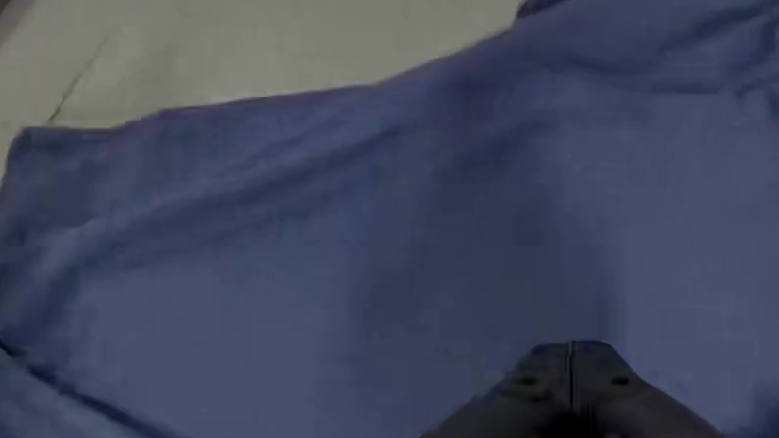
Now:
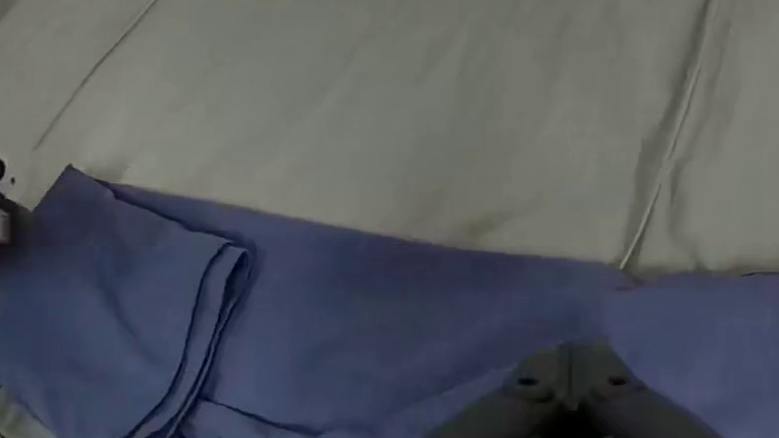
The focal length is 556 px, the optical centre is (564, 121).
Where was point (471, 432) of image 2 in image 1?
on the gripper
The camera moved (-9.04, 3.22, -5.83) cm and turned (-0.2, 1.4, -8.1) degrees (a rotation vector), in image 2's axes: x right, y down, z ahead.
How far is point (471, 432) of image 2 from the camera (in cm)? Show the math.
In image 1: it moves with the camera, so can't triangulate
Depth ≈ 7.6 cm
